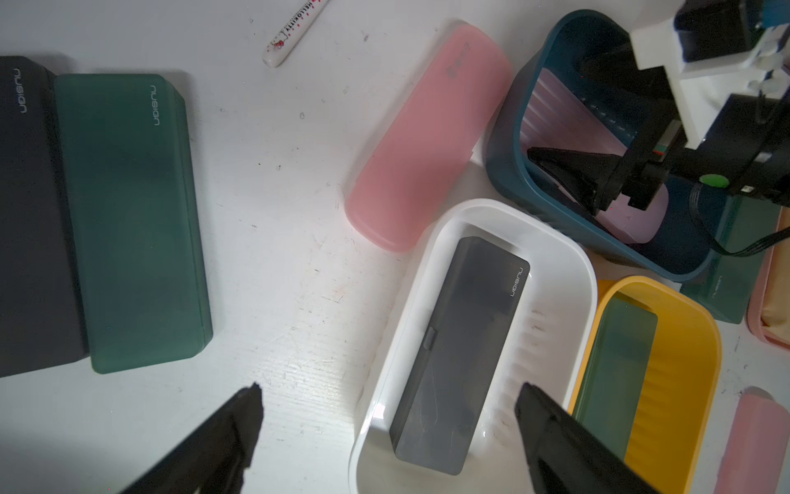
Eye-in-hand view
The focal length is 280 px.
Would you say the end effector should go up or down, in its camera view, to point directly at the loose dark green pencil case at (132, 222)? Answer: Up.
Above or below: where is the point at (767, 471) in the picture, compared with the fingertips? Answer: Below.
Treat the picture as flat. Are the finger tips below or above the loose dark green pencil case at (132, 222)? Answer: Below.
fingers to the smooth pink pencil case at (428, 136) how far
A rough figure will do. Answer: 9 in.
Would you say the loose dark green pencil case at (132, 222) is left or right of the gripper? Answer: Left.
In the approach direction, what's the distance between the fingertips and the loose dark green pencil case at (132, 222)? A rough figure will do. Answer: 5 in.
